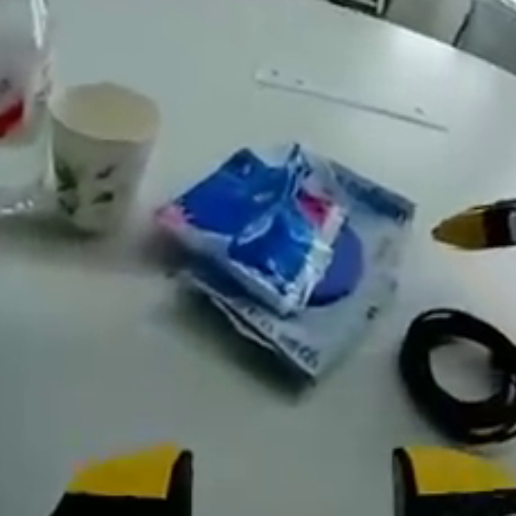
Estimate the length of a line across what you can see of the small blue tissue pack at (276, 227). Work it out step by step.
Physical size ≈ 16.0 cm
Edge pixels: (211, 173), (380, 312)
Size in pixels = √((380 - 211)² + (312 - 173)²) = 219 px
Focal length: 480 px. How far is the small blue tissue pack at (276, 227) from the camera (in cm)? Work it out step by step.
Distance = focal length × physical size / size in pixels = 480 × 16.0 / 219 = 35.1 cm
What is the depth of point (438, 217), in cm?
45.9
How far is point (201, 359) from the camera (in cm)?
25.5
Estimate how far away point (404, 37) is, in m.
1.063
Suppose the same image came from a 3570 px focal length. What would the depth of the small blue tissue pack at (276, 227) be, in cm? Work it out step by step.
Distance = focal length × physical size / size in pixels = 3570 × 16.0 / 219 = 260.8 cm
